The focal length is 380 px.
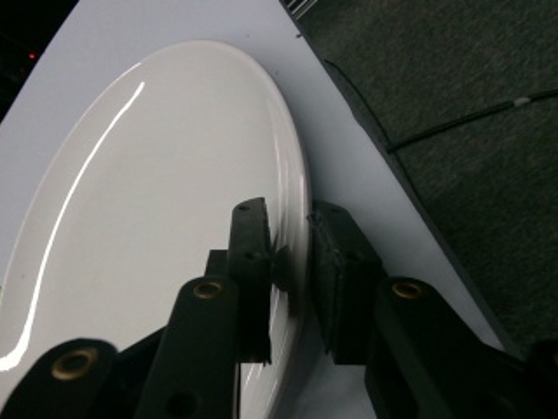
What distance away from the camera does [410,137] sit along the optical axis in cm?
89.6

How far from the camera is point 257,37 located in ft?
0.555

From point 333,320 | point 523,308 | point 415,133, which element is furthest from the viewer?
point 415,133

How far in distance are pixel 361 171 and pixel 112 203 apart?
13.9cm

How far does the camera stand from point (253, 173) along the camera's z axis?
0.134 metres

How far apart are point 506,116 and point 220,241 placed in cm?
84.1

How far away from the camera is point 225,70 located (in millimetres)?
158

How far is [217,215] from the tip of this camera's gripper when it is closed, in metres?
0.043

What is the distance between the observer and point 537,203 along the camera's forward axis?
72.5cm

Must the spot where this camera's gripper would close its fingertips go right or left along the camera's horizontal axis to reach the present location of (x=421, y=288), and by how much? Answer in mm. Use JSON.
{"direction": "right", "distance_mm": 24}

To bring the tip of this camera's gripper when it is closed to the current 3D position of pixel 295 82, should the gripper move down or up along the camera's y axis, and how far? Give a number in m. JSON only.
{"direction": "up", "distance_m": 0.054}

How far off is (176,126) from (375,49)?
98.2 cm

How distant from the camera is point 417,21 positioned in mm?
978

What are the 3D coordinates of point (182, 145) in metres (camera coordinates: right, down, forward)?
(-0.046, -0.030, 0.175)

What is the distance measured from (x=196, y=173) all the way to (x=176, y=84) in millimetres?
50

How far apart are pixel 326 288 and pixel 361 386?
23mm

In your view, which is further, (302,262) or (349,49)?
(349,49)

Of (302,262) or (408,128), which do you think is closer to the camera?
(302,262)

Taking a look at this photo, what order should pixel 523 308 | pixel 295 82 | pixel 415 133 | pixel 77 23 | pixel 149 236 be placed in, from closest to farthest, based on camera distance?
pixel 295 82 < pixel 149 236 < pixel 77 23 < pixel 523 308 < pixel 415 133

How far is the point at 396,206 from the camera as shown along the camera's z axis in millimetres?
107

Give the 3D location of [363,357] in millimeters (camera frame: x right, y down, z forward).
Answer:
(17, 30, 77)

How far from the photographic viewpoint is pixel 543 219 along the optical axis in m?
0.714

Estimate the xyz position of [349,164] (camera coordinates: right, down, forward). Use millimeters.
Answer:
(22, -14, 121)

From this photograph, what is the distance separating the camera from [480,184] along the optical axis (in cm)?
78.9

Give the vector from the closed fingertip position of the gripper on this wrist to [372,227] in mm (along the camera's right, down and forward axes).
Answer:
(25, -1, -3)

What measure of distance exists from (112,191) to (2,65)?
1.918m
